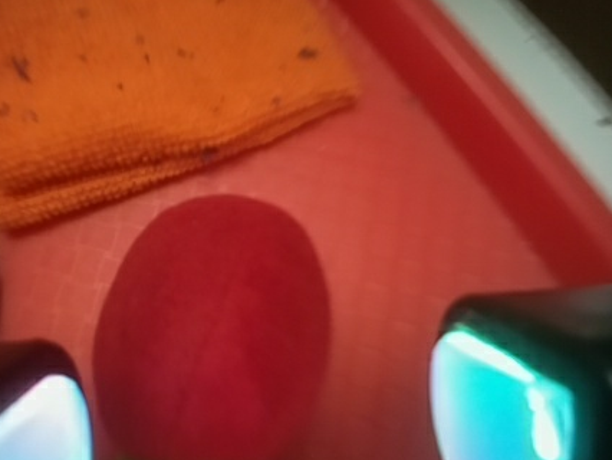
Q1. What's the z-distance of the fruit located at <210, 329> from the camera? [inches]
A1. 3.1 inches

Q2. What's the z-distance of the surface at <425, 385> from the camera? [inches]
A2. 4.9 inches

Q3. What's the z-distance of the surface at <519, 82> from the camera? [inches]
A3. 6.1 inches

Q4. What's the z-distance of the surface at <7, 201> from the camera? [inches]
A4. 4.4 inches

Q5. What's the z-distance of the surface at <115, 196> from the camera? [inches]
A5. 4.8 inches

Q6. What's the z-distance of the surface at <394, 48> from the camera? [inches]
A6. 5.6 inches

